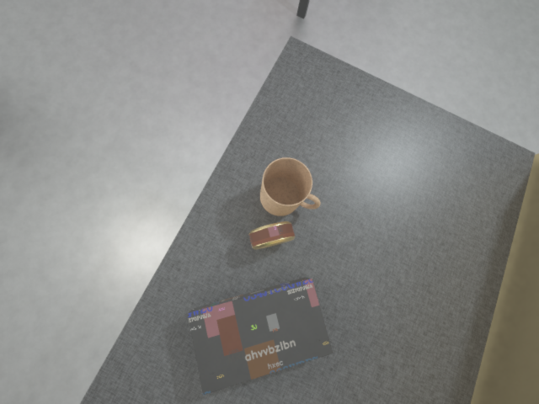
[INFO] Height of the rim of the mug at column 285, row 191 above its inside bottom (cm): 10.7
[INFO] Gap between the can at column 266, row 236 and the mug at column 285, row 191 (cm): 2.0
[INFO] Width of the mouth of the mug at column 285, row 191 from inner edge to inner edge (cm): 8.6
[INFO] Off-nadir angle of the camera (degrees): 14
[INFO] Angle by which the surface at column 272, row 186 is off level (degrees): 0
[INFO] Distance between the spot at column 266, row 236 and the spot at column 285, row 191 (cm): 14.0
